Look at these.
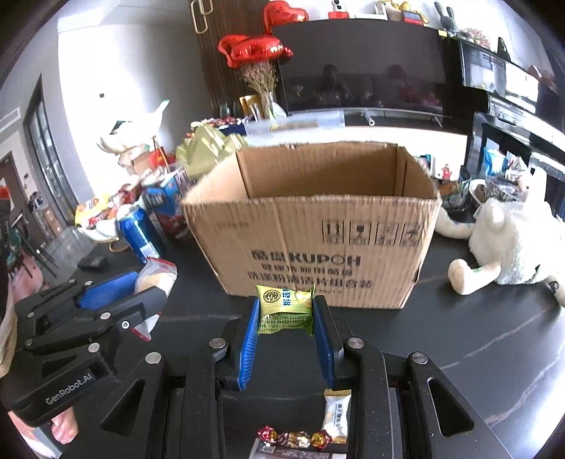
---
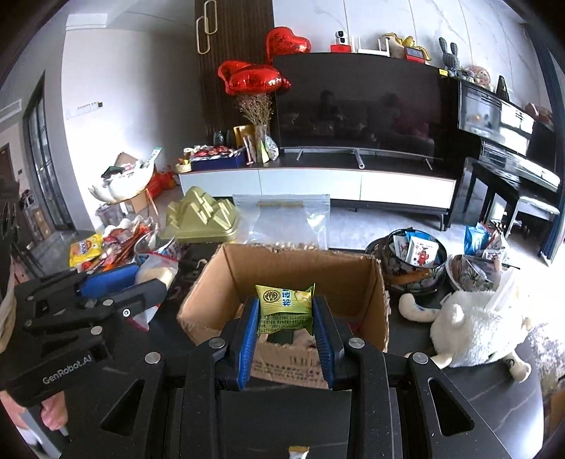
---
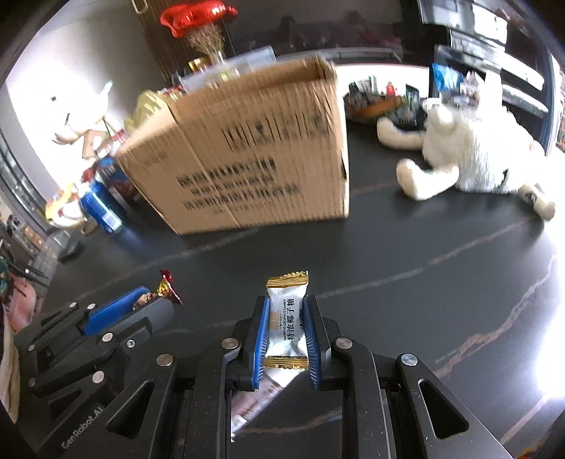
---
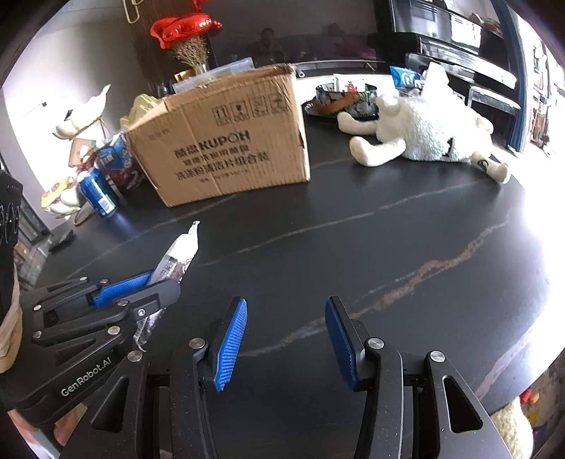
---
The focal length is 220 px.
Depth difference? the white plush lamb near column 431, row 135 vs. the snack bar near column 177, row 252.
9.9 cm.
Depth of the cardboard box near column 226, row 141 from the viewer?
23.5 cm.
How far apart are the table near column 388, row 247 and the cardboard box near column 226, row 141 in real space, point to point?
22.0 cm.
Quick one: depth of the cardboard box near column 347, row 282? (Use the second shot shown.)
31.8 cm.
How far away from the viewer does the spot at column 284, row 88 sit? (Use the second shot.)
120.3 cm.
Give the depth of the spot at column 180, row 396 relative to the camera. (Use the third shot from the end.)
25.6 cm.
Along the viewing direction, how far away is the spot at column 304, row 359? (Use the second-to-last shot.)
10.6 cm.
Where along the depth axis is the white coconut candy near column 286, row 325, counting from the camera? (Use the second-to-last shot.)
11.2 cm.
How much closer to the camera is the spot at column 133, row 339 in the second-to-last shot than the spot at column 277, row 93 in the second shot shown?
114.7 cm.
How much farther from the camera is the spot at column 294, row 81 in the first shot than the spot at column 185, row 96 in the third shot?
96.0 cm.
